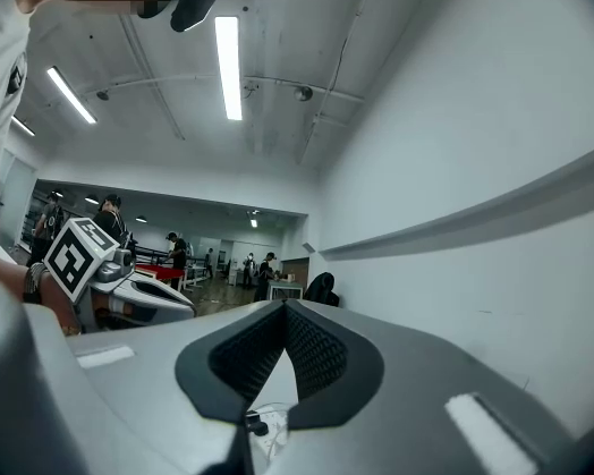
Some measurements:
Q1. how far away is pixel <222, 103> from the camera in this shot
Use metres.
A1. 1.980 m

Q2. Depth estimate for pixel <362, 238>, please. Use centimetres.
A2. 162.4 cm

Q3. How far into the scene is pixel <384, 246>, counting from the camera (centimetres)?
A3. 150.6 cm

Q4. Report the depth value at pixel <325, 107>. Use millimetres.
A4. 1847 mm

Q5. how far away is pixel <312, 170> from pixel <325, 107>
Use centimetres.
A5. 149.1 cm

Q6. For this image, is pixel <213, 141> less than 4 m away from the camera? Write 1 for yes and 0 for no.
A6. 1

